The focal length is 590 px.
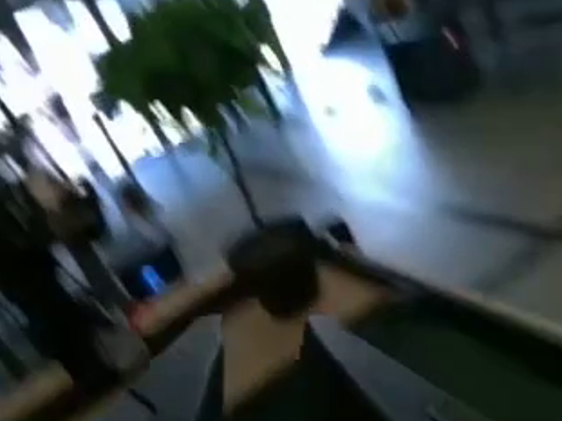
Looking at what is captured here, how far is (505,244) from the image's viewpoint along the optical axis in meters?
2.492

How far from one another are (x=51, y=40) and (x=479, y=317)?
436.2 cm

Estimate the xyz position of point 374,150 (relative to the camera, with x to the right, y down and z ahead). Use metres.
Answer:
(0.635, -0.404, 4.177)

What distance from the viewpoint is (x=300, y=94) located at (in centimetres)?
546.9

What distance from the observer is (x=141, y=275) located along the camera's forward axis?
2497mm

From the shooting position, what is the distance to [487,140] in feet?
11.635

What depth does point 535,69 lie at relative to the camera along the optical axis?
14.054ft

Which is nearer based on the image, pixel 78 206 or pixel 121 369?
pixel 78 206

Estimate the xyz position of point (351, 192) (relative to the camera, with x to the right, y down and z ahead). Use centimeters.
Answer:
(41.8, -10.3, 365.8)

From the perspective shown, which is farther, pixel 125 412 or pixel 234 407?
pixel 234 407

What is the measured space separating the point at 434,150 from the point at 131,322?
310.4 centimetres

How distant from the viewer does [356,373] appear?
79 mm

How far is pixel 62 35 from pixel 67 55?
14.7cm

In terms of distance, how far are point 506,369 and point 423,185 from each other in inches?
111.89

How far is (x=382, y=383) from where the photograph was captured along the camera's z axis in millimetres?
76

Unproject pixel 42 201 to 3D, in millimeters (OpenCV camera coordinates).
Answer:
(-264, -10, 623)

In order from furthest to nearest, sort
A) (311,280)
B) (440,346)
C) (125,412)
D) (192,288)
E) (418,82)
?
(418,82), (192,288), (311,280), (440,346), (125,412)

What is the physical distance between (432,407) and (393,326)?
0.637 meters

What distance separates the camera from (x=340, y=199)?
3603mm

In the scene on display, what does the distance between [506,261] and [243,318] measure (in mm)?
1810

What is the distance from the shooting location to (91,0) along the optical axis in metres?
4.342

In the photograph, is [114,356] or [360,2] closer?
[114,356]

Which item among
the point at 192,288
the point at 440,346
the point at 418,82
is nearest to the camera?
the point at 440,346
